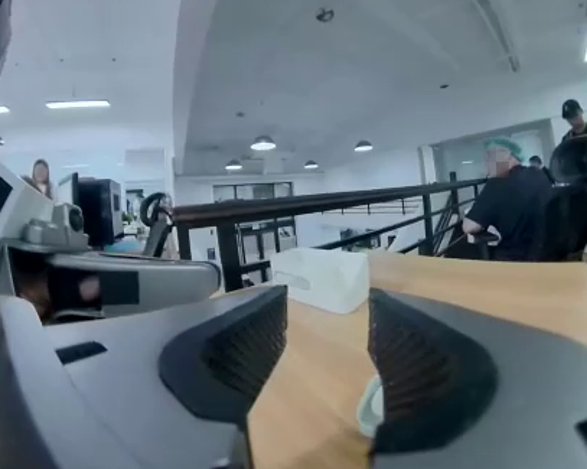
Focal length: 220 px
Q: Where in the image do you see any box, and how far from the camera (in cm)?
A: 320,279, 46.1 centimeters
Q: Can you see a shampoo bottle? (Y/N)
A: N
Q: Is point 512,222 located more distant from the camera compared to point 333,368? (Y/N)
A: Y
